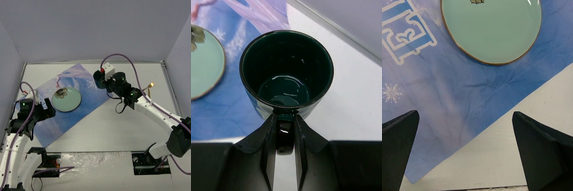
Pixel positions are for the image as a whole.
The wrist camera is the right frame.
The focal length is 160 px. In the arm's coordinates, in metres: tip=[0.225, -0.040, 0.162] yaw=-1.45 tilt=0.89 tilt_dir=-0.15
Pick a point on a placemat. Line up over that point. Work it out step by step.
Placemat: at (424, 89)
Where the gripper would land: (443, 102)
Offset right in the image ≈ -0.032 m
Offset up in the image ≈ 0.024 m
Image right, in the arm's axes = (cos(yaw), sin(yaw)) = (cos(-1.45), sin(-1.45)) = (0.121, -0.993)
Image up, in the arm's axes = (-sin(yaw), cos(yaw)) = (0.993, 0.121)
Move = offset right × image right + offset up × image up = -0.032 × (0.121, -0.993) + 0.024 × (0.993, 0.121) = (0.020, 0.035) m
Goal = tip + move = (0.225, -0.040) + (0.020, 0.035) = (0.245, -0.005) m
Length of the move = √(0.020² + 0.035²) = 0.040 m
Lined up before moving (within 0.02 m)? 0.040 ≥ 0.02, so no
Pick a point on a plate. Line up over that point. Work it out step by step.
Plate: at (491, 28)
Where the gripper would land: (443, 102)
Offset right in the image ≈ 0.090 m
Offset up in the image ≈ 0.140 m
Image right, in the arm's axes = (cos(yaw), sin(yaw)) = (cos(-1.45), sin(-1.45)) = (0.121, -0.993)
Image up, in the arm's axes = (-sin(yaw), cos(yaw)) = (0.993, 0.121)
Move = offset right × image right + offset up × image up = 0.090 × (0.121, -0.993) + 0.140 × (0.993, 0.121) = (0.150, -0.072) m
Goal = tip + move = (0.225, -0.040) + (0.150, -0.072) = (0.375, -0.112) m
Length of the move = √(0.150² + (-0.072)²) = 0.166 m
Lined up before moving (within 0.02 m)? 0.166 ≥ 0.02, so no
